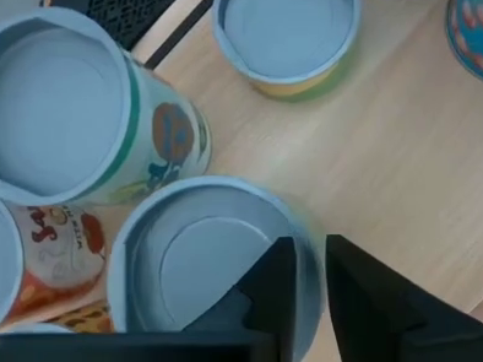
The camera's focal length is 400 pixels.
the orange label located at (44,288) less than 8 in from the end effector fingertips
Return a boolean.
true
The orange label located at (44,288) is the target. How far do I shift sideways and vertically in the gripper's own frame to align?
left: 4.1 in, down: 1.6 in
